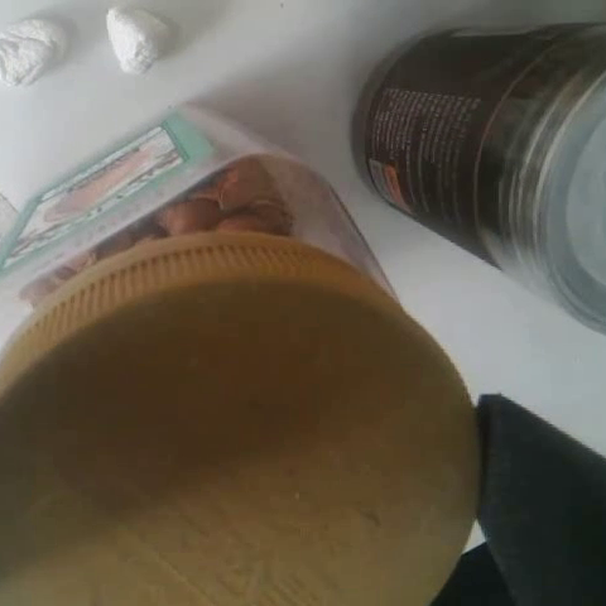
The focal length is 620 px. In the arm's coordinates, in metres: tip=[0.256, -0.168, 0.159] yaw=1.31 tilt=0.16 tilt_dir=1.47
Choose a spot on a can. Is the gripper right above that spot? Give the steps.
Can: pixel (496, 140)
Going straight down, the gripper lands at: (225, 440)
Gap right in the picture ~ 0.077 m
Gap up in the picture ~ 0.049 m
Picture right, in the arm's axes = (cos(yaw), sin(yaw)) = (cos(1.31), sin(1.31)) = (0.258, 0.966)
Picture up, in the arm's axes = (-sin(yaw), cos(yaw)) = (-0.966, 0.258)
Move = gap right * picture right + gap up * picture up = 0.077 * (0.258, 0.966) + 0.049 * (-0.966, 0.258) = (-0.027, 0.087) m
Target = tip + move = (0.256, -0.168) + (-0.027, 0.087) = (0.229, -0.081) m
Length of the move = sqrt((-0.027)**2 + 0.087**2) = 0.091 m
Lined up (within 0.02 m)? 0.091 >= 0.02, so no
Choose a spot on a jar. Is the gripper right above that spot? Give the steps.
Jar: pixel (207, 418)
Going straight down, the gripper lands at: (225, 440)
Gap right in the picture ~ -0.008 m
Gap up in the picture ~ 0.021 m
Picture right, in the arm's axes = (cos(yaw), sin(yaw)) = (cos(1.31), sin(1.31)) = (0.258, 0.966)
Picture up, in the arm's axes = (-sin(yaw), cos(yaw)) = (-0.966, 0.258)
Move = gap right * picture right + gap up * picture up = -0.008 * (0.258, 0.966) + 0.021 * (-0.966, 0.258) = (-0.022, -0.002) m
Target = tip + move = (0.256, -0.168) + (-0.022, -0.002) = (0.234, -0.170) m
Length of the move = sqrt((-0.022)**2 + (-0.002)**2) = 0.022 m
Lined up (within 0.02 m)? 0.022 >= 0.02, so no
